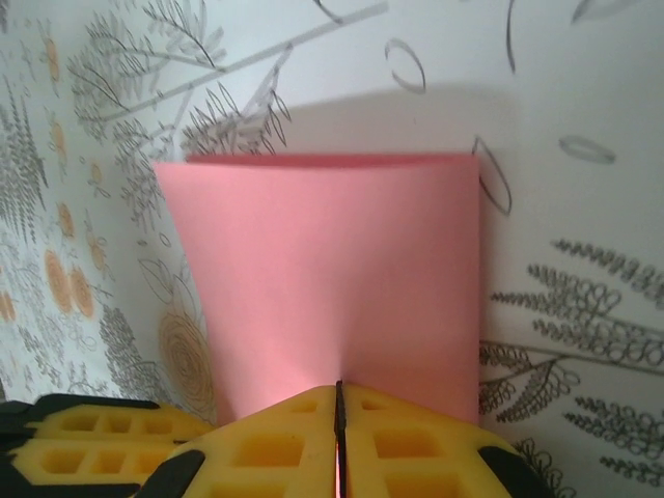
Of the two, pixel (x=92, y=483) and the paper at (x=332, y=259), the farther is pixel (x=92, y=483).
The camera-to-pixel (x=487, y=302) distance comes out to 7.1 centimetres.
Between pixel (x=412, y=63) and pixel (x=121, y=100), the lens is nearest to pixel (x=412, y=63).
